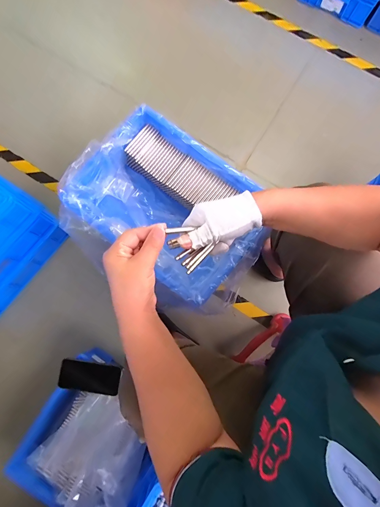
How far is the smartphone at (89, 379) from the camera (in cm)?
69.0
